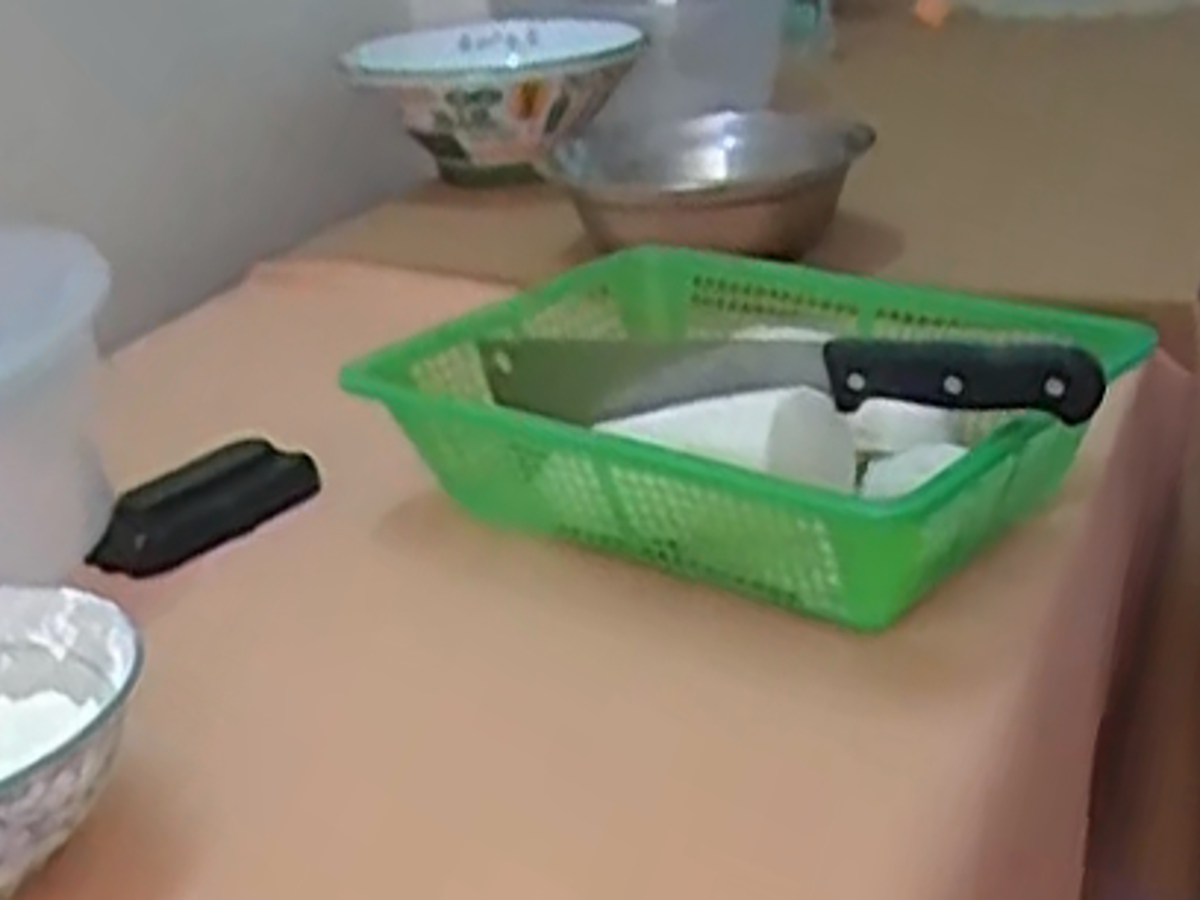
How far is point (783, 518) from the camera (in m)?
0.735
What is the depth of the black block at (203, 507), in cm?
77.0
